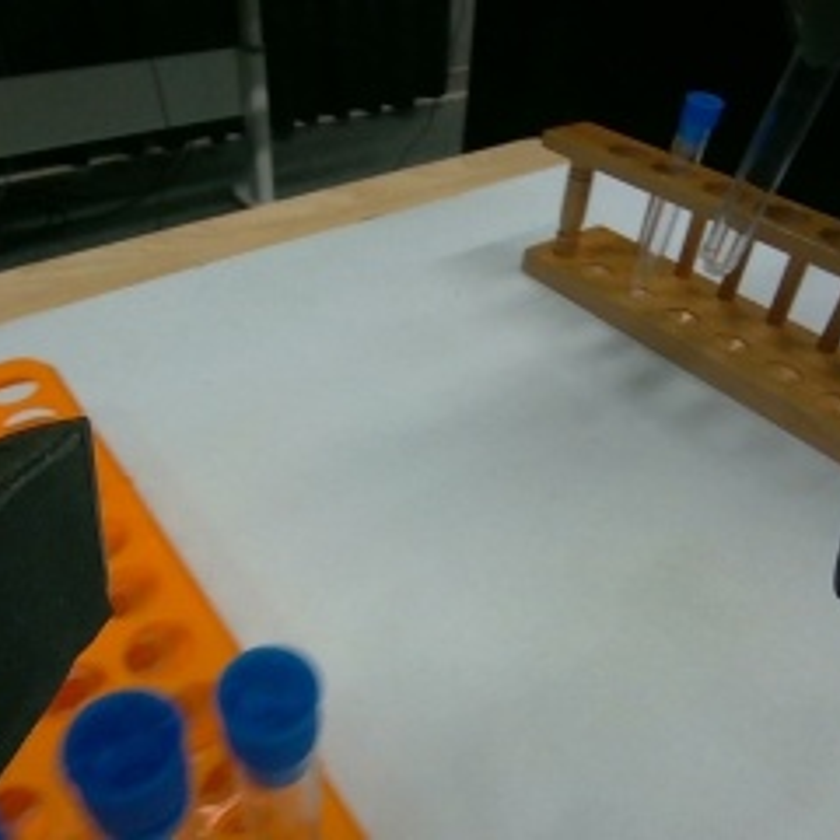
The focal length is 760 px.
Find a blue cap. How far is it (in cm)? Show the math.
Pixel: (267, 684)
Edges: (267, 649), (267, 785)
Apparent size = 785 − 649 = 136 px
Actual size ≈ 2.1 cm
Distance from the camera = focal length × actual size / apparent size = 760 × 2.1 / 136 = 11.7 cm
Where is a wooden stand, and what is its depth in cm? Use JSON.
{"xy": [782, 365], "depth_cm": 37.4}
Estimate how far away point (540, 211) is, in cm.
53.7
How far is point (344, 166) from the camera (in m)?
2.24
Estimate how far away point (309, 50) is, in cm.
230.9
